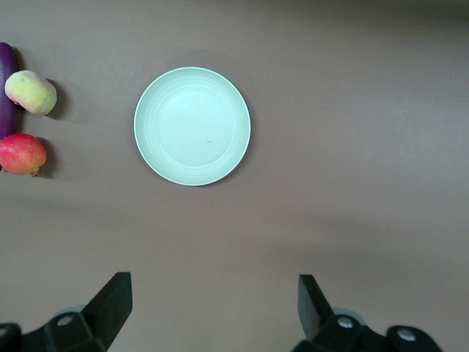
in-plane offset from the gripper axis to the green plate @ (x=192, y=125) = 7 centimetres to the left and 12 centimetres up
axial distance tip to the green plate = 42 centimetres
